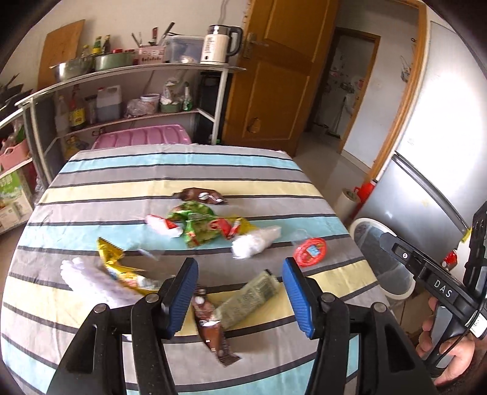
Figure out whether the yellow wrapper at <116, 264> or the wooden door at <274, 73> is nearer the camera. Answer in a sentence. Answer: Of the wooden door at <274, 73> and the yellow wrapper at <116, 264>, the shallower in depth is the yellow wrapper.
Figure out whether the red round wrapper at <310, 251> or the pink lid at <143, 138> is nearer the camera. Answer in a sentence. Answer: Of the pink lid at <143, 138> and the red round wrapper at <310, 251>, the shallower in depth is the red round wrapper.
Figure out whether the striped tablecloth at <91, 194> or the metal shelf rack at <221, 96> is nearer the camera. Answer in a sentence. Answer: Of the metal shelf rack at <221, 96> and the striped tablecloth at <91, 194>, the shallower in depth is the striped tablecloth.
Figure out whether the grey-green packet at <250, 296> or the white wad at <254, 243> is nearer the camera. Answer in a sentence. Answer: Of the white wad at <254, 243> and the grey-green packet at <250, 296>, the shallower in depth is the grey-green packet.
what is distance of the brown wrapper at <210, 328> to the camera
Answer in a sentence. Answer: Relative to the camera, the brown wrapper at <210, 328> sits at a depth of 14.2 centimetres.
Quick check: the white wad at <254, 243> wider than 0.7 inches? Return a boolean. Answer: true
